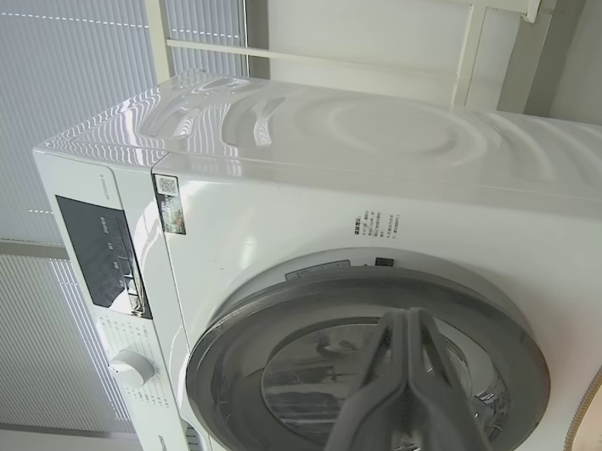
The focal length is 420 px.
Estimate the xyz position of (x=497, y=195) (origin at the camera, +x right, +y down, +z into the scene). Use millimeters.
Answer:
(202, -33, 406)

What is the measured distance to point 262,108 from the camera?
63.0cm

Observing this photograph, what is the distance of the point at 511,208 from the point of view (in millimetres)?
386

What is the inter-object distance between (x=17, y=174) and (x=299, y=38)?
1071 mm

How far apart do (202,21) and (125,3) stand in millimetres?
256

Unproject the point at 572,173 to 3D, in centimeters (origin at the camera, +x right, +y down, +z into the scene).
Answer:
(32.4, -6.6, 45.3)

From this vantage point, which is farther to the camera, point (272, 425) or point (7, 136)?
point (7, 136)

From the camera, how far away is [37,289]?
5.867ft

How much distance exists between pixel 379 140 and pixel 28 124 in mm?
1344

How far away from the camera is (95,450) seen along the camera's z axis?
7.151ft

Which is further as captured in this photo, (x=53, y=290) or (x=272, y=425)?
(x=53, y=290)

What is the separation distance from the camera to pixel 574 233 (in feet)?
1.25

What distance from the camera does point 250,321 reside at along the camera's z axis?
463 millimetres

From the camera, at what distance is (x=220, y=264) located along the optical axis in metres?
0.49

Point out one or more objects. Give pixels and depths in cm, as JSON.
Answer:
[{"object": "control panel", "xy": [102, 251], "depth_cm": 52.2}, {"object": "door", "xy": [224, 347], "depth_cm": 49.7}, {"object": "dial", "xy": [131, 367], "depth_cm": 59.5}]

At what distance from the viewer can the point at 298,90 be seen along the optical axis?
719 millimetres

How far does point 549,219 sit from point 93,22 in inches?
52.96

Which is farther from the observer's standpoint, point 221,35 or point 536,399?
point 221,35
